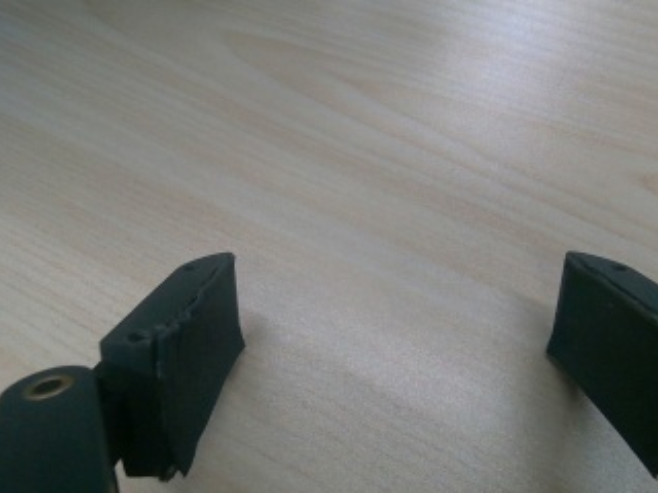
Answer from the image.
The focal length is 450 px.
camera to the point at 231,374 distance pls
Use centimetres. A rough figure will do. Answer in a sentence.
=> In camera coordinates, the point at 231,374 has a depth of 11 cm.
camera to the point at 13,83 distance pls
Use centimetres. A rough figure will do. Answer in a sentence.
=> In camera coordinates, the point at 13,83 has a depth of 16 cm.
camera to the point at 648,282 distance pls
Use centimetres. A rough figure will do. Answer in a sentence.
=> In camera coordinates, the point at 648,282 has a depth of 7 cm.
camera to the point at 576,471 distance pls
Use centimetres. A rough figure will do. Answer in a sentence.
=> In camera coordinates, the point at 576,471 has a depth of 9 cm.
camera to the point at 64,194 distance pls
Use centimetres. A rough figure will do. Answer in a sentence.
=> In camera coordinates, the point at 64,194 has a depth of 14 cm.
